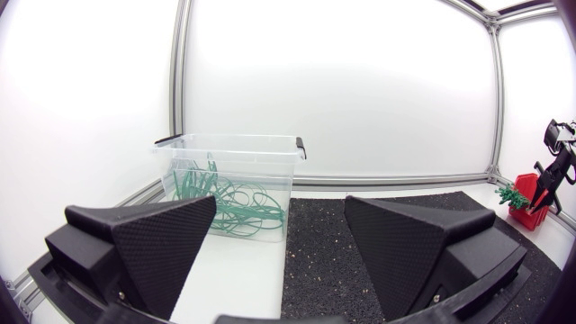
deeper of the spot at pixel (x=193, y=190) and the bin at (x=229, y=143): The bin at (x=229, y=143)
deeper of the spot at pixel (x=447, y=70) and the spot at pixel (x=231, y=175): The spot at pixel (x=447, y=70)
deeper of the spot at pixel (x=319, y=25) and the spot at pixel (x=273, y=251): The spot at pixel (x=319, y=25)
